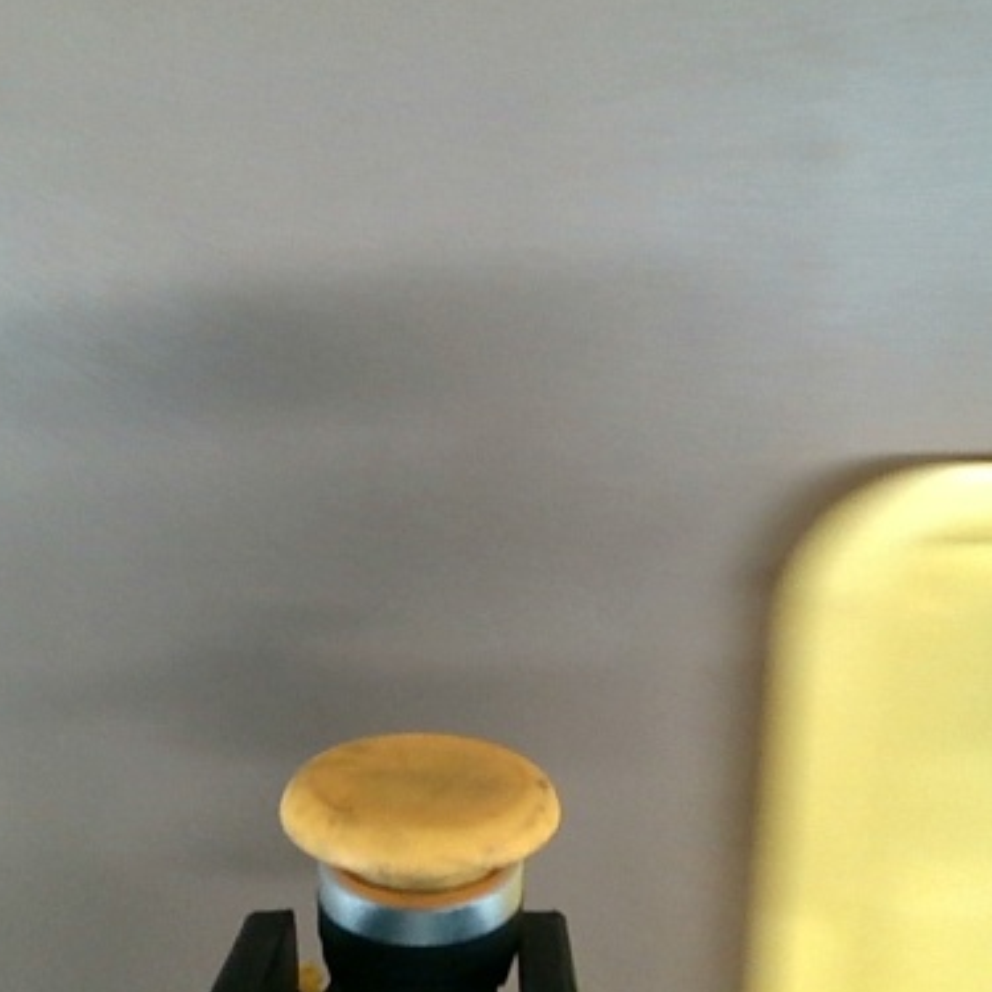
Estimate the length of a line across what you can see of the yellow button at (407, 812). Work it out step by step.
Real size ≈ 3.7 cm
Endpoints: (281, 812), (559, 812)
Apparent size = 559 − 281 = 278 px
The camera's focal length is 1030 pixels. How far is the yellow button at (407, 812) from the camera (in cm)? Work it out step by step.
Depth = focal length × real size ÷ apparent size = 1030 × 3.7 ÷ 278 = 13.7 cm
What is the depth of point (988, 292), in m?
0.226
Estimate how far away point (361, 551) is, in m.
0.265
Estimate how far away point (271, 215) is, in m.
0.244
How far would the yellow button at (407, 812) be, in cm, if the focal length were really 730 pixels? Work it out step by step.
Depth = focal length × real size ÷ apparent size = 730 × 3.7 ÷ 278 = 9.7 cm
